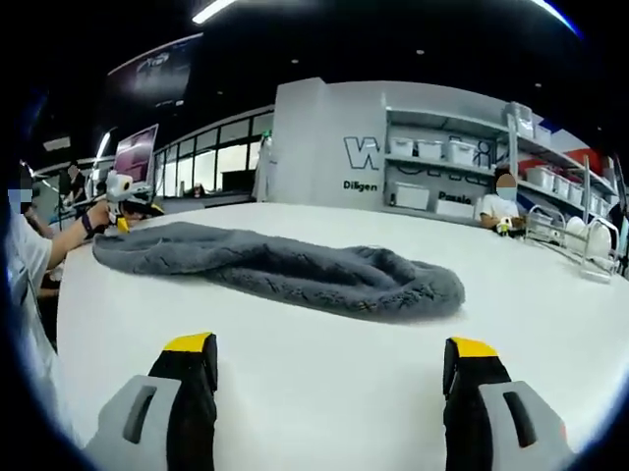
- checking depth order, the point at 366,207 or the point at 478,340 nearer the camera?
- The point at 478,340
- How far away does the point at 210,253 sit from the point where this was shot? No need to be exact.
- Around 21 cm
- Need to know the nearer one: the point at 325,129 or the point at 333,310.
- The point at 333,310
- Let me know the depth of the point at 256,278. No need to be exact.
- Around 20 cm
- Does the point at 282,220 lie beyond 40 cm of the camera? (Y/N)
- Y
